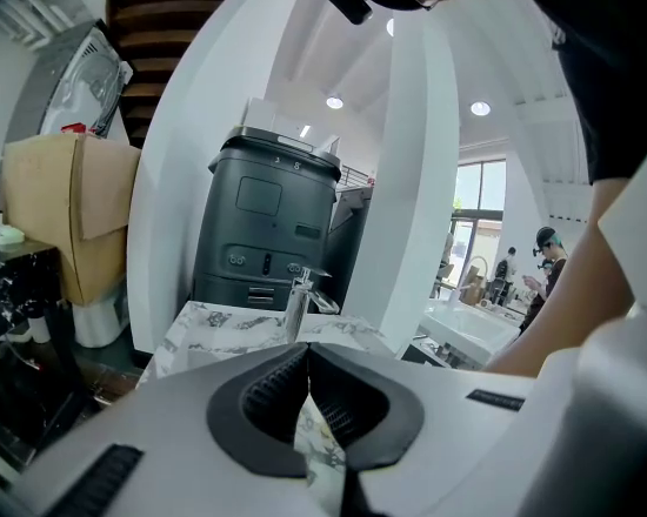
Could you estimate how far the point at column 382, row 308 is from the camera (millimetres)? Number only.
558
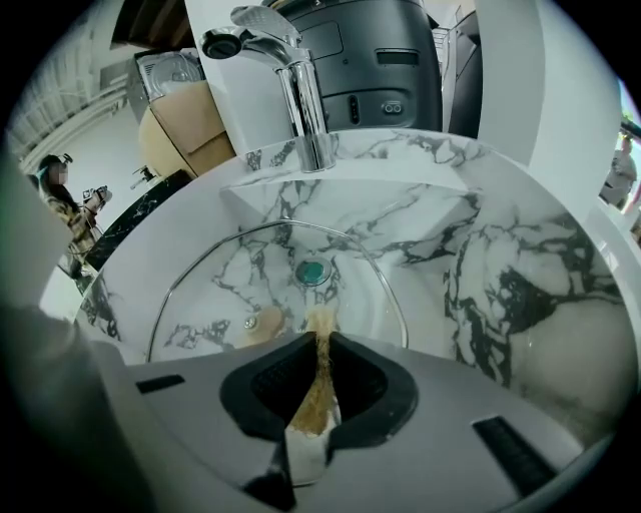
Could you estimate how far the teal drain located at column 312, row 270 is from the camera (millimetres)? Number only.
241
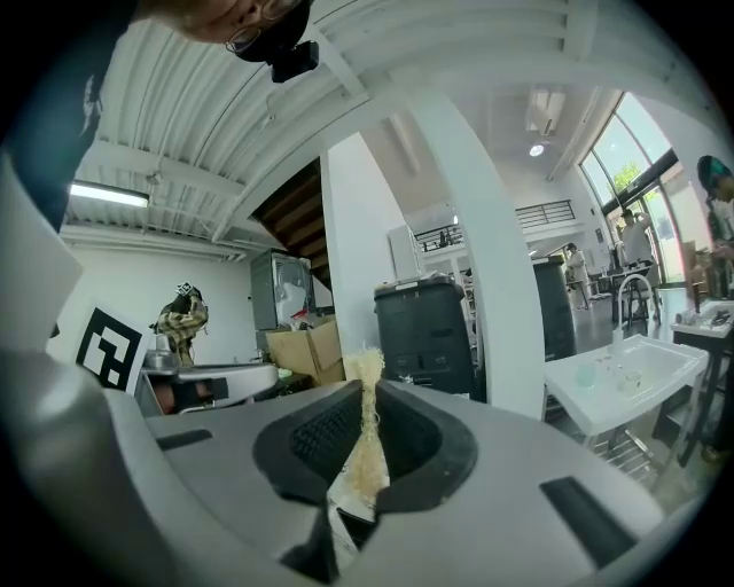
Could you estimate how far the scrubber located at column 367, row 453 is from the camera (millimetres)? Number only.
98
